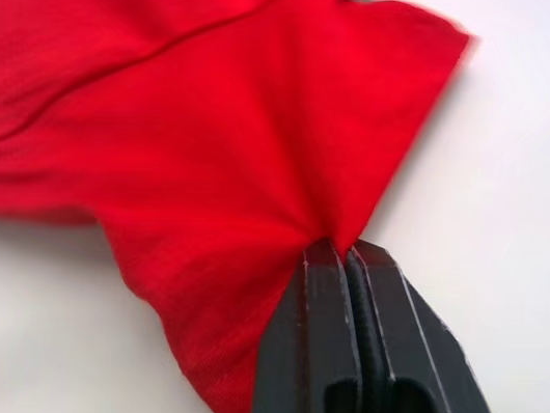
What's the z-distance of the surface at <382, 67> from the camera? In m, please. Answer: 0.116
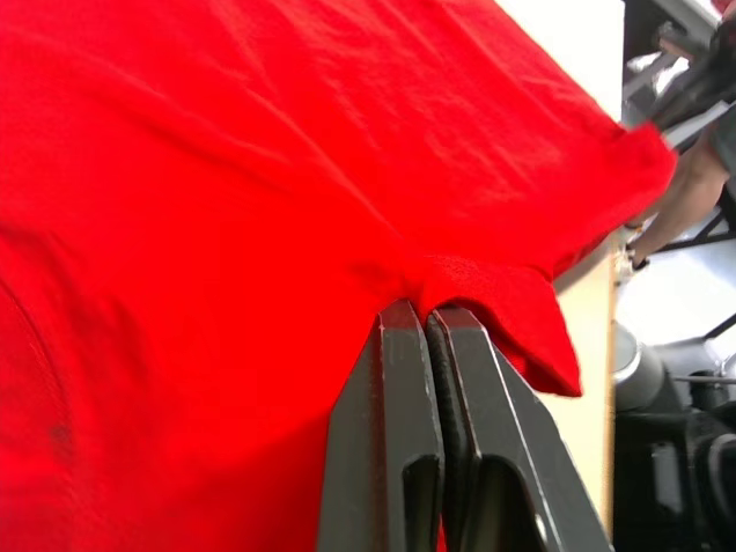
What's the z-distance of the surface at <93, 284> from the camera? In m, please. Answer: 0.138
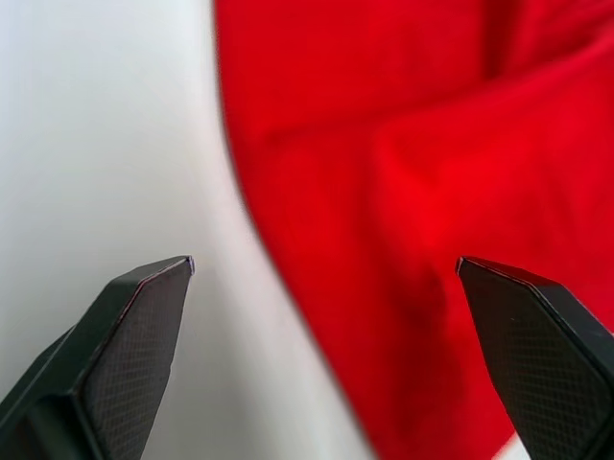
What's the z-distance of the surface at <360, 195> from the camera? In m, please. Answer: 0.113
